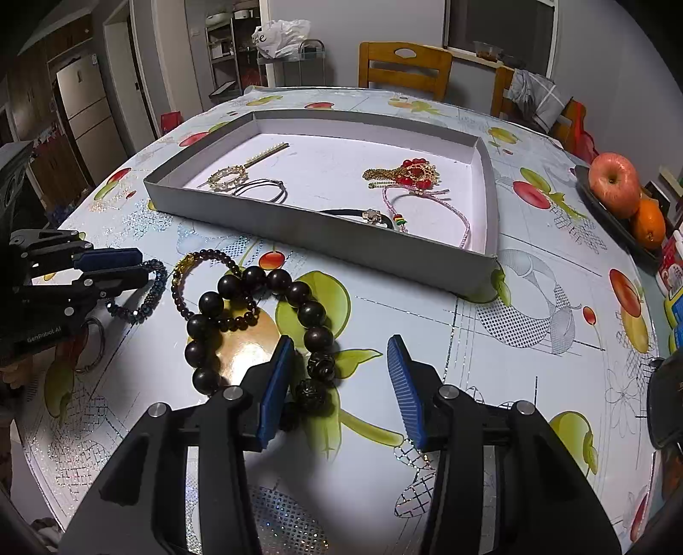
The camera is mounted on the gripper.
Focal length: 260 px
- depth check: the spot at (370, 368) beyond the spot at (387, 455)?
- Yes.
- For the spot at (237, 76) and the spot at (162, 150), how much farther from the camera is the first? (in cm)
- 139.6 cm.
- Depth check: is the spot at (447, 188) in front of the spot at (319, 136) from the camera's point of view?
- Yes.
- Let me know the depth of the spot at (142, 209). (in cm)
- 22.2 cm.
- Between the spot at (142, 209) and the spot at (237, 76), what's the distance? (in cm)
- 244.1 cm.
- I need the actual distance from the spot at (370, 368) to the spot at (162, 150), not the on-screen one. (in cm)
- 46.4 cm.
